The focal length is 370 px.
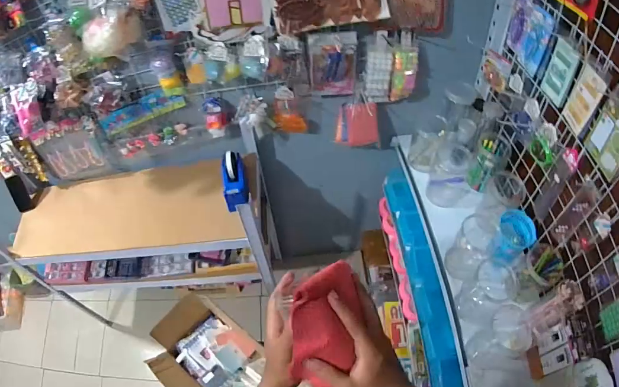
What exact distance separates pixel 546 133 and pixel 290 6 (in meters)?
0.631

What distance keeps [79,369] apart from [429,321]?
1.567 m

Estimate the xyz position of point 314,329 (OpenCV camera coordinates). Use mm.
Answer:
(7, 156, 400)

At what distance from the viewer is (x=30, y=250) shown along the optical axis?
3.090 ft

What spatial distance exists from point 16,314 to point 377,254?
1892 millimetres

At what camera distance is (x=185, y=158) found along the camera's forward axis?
1076 mm

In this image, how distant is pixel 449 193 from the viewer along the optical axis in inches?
37.21

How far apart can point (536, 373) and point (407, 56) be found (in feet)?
2.637

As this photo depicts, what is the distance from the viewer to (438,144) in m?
0.915

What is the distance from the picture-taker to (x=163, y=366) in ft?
2.707

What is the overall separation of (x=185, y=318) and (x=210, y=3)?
0.818 meters

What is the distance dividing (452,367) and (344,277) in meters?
0.537

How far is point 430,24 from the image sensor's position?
0.785 meters

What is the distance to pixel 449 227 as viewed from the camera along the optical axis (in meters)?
0.895

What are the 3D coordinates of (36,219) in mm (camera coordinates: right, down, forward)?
(-918, 68, 982)

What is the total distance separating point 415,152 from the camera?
3.264 ft

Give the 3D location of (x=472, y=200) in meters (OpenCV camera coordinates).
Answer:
(0.454, 0.011, 0.944)

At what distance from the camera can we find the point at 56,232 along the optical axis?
1017 mm
